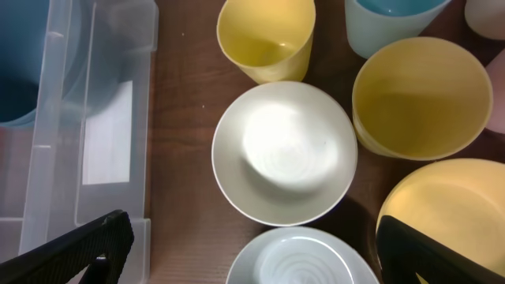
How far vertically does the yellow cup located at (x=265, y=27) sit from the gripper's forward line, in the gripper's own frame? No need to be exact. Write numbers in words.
Up: seven centimetres.
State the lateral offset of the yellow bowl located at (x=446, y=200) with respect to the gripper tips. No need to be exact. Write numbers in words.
Right: sixteen centimetres.
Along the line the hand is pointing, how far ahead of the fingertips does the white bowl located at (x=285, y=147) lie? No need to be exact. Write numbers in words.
Sixteen centimetres.
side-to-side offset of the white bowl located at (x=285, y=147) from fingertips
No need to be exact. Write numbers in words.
Right: three centimetres.
